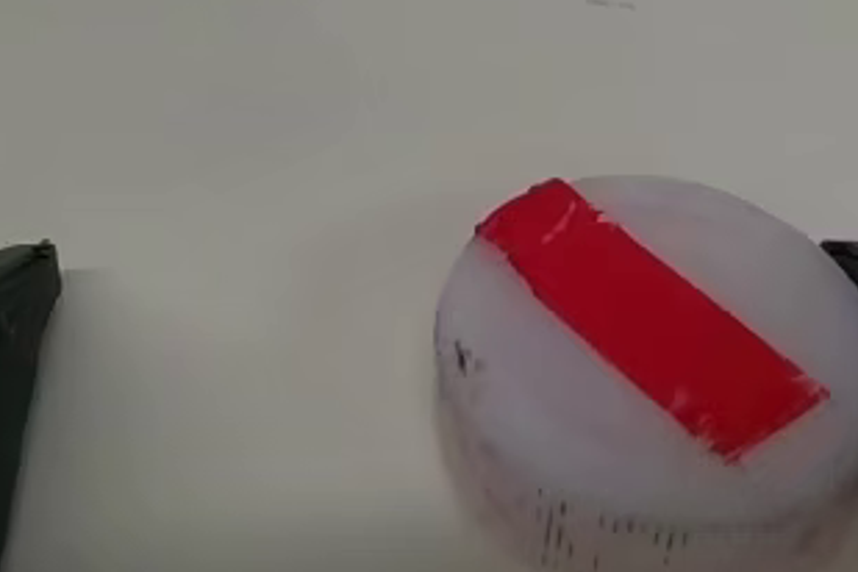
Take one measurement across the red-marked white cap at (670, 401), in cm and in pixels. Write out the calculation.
True size ≈ 3.3 cm
Edge pixels: (451, 278), (856, 505)
Size in pixels = √((856 − 451)² + (505 − 278)²) = 464 px
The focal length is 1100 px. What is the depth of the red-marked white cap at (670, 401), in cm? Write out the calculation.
Depth = focal length × true size / size in pixels = 1100 × 3.3 / 464 = 7.8 cm
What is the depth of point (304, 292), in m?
0.105
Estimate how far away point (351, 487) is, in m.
0.095
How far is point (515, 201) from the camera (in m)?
0.088
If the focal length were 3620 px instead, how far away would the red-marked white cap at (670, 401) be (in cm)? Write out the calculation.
Depth = focal length × true size / size in pixels = 3620 × 3.3 / 464 = 25.7 cm
